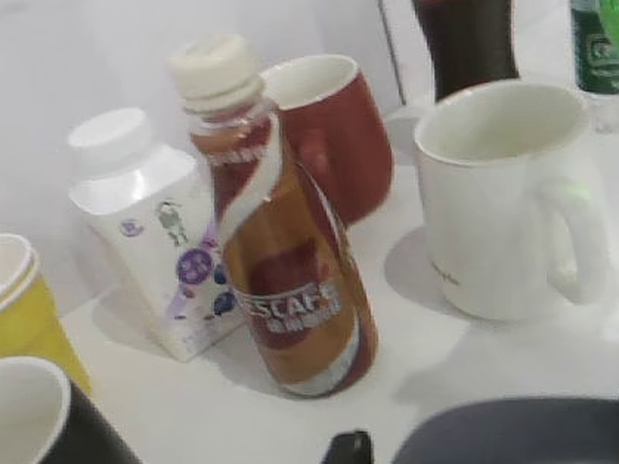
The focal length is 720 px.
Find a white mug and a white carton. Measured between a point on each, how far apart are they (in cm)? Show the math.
White mug: pixel (508, 200), depth ≈ 31.6 cm
White carton: pixel (146, 229), depth ≈ 35.3 cm
Gap across the image ≈ 16.9 cm
Depth gap = 35.3 − 31.6 = 3.7 cm
Total distance = √(gap across the image² + depth gap²) = √(16.9² + 3.7²) = 17.3 cm
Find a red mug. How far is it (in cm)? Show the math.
Location: (333, 126)
Edges: (300, 57), (377, 207)
Size in the image = √((377 − 300)² + (207 − 57)²) = 169 px
True size ≈ 10.9 cm
Depth = focal length × true size ÷ size in the image = 720 × 10.9 ÷ 169 = 46.4 cm
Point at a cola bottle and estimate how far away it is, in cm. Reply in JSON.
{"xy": [464, 22], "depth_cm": 42.7}
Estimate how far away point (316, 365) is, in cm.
33.1
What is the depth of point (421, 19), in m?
0.443
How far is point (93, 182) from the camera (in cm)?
35.0
